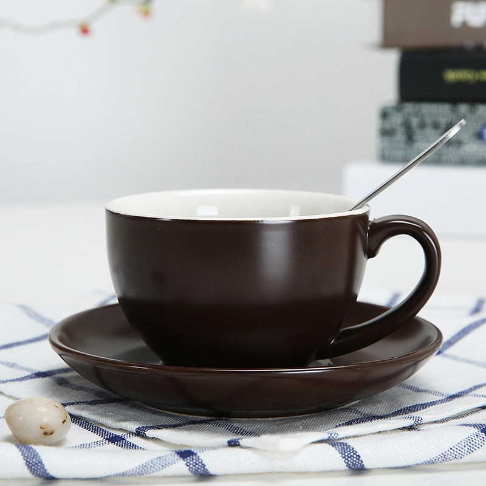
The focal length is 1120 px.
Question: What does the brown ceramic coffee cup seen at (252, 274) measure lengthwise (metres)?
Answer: 0.128 meters

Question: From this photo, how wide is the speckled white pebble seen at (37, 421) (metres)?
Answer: 0.024 meters

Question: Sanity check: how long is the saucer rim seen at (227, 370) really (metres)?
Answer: 0.143 meters

